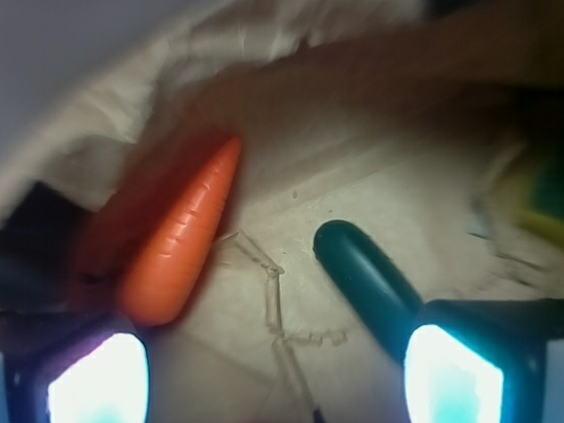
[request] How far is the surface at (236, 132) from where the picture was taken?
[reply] 0.17 m
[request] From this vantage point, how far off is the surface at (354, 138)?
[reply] 0.18 m
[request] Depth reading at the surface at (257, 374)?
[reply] 0.15 m
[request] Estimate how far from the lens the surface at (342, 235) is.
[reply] 0.16 m
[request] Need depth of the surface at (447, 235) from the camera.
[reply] 0.16 m
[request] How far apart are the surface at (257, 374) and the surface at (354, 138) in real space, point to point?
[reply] 0.12 m
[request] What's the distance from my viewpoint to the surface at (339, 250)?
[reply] 0.15 m
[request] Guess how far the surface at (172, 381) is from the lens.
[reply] 0.16 m
